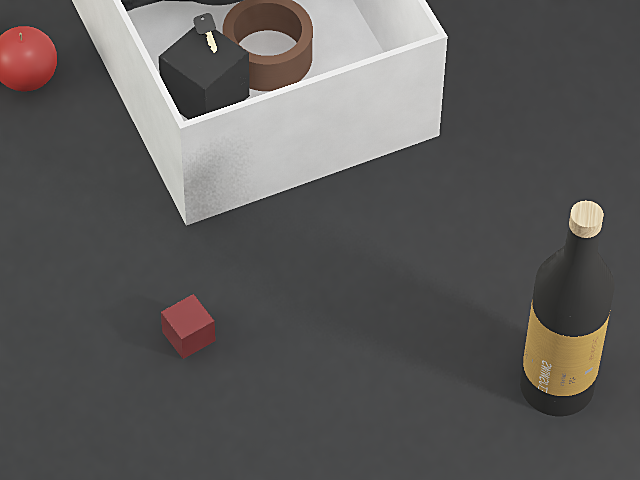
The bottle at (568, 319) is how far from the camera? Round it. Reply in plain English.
Roughly 229 cm from the viewpoint.
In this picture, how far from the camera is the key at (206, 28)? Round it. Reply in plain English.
Somewhere near 260 cm.
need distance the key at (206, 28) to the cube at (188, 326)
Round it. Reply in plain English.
I'd say 35 cm.
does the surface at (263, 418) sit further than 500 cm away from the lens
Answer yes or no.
no
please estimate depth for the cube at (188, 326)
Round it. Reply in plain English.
244 cm.
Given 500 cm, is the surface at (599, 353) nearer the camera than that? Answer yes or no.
yes
